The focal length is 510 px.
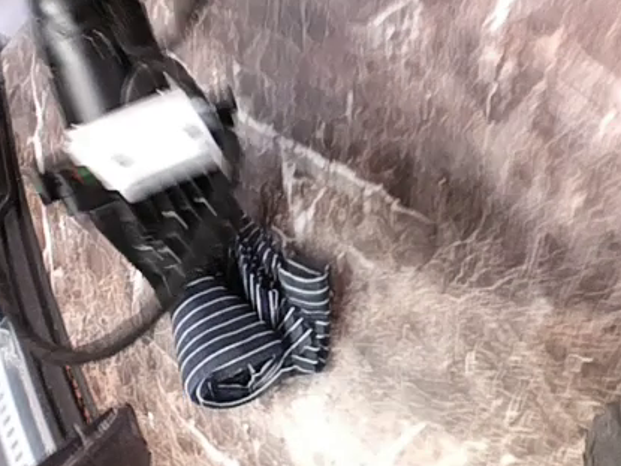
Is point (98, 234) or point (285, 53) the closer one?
point (285, 53)

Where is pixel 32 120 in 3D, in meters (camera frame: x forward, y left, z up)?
(0.450, 0.277, 0.105)

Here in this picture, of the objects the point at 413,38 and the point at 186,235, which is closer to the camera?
the point at 186,235

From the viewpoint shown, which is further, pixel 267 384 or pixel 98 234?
pixel 98 234

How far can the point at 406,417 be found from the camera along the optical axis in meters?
0.228

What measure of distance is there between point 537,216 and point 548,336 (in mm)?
56

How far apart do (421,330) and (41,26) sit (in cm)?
22.3

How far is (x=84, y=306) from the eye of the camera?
344 mm

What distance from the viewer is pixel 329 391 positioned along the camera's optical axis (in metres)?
0.248

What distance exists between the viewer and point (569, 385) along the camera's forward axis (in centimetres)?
19.8

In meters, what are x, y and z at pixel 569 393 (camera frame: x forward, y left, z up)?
(0.197, -0.111, -0.072)

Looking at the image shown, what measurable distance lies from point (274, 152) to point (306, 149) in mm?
21

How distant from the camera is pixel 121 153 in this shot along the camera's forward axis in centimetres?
16.0

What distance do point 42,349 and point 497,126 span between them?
0.354m

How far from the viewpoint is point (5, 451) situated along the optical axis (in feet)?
1.149

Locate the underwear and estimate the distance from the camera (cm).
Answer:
(252, 327), 24.4 cm

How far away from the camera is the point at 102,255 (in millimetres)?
348

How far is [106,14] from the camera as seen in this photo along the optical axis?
196 millimetres
